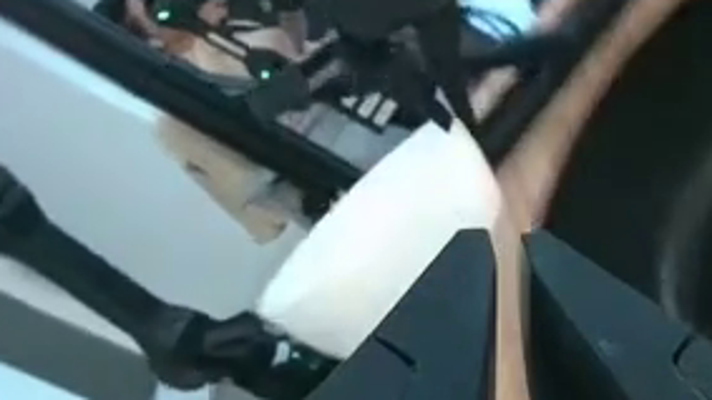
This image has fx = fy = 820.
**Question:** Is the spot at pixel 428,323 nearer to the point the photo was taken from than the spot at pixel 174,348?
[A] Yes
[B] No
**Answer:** A

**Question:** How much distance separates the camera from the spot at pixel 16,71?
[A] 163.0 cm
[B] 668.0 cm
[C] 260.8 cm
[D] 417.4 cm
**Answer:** D

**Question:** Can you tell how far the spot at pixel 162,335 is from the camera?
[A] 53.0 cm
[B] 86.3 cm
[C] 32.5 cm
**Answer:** B

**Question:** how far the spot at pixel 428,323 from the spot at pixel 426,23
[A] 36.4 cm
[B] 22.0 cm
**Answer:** A

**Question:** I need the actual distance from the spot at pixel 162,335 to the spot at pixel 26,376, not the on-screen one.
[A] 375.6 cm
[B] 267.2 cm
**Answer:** A

